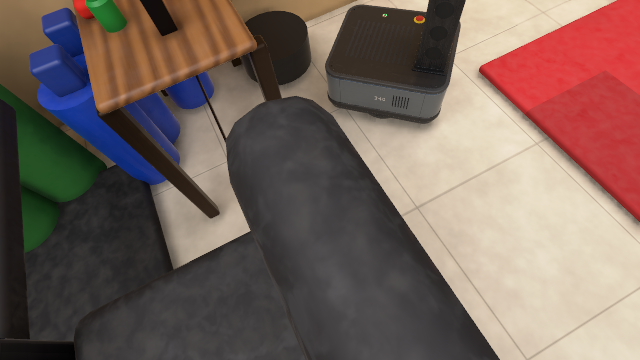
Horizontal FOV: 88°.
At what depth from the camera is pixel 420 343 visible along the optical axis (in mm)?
271

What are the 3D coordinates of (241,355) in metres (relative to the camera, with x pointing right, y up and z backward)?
(-0.158, -0.353, -0.667)

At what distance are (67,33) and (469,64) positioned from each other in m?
1.654

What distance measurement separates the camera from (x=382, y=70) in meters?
1.339

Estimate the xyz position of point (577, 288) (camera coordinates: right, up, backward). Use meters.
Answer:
(0.881, -0.371, -1.135)

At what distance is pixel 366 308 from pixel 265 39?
1574 mm

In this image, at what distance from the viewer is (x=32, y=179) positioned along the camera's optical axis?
125.3 centimetres

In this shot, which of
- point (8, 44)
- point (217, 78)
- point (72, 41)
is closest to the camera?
point (72, 41)

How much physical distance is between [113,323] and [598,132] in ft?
5.824

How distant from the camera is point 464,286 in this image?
1172 mm

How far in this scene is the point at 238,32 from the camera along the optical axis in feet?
2.679

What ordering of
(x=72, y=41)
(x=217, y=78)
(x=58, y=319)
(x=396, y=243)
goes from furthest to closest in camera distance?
1. (x=217, y=78)
2. (x=58, y=319)
3. (x=72, y=41)
4. (x=396, y=243)

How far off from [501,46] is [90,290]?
2.119 metres

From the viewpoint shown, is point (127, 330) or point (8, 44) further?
point (8, 44)

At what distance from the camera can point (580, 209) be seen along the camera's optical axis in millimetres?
1258

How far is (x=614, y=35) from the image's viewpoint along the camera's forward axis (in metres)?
1.577

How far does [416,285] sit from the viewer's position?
0.979 ft

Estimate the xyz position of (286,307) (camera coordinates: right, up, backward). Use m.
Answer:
(-0.035, -0.134, -0.348)

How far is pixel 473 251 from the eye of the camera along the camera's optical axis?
4.016 ft

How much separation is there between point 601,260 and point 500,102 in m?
0.746

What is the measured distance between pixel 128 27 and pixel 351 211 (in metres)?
0.868

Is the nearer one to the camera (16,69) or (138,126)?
(138,126)

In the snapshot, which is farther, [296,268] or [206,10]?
[206,10]
